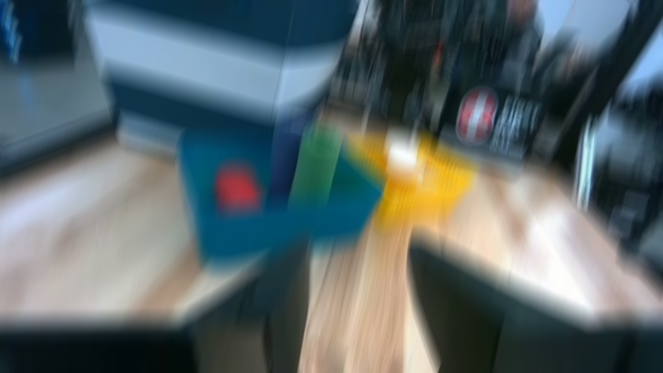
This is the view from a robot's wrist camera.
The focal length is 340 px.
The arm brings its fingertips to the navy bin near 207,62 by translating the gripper 14.7 cm to the left, 6.2 cm up and 28.9 cm forward.
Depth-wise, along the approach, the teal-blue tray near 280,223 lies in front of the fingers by 16.7 cm.
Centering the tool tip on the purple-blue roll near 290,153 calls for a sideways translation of 5.4 cm to the left.
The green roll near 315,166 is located 20.8 cm from the end effector's fingertips.
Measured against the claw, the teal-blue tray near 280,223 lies left.
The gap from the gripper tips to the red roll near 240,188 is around 24.9 cm.
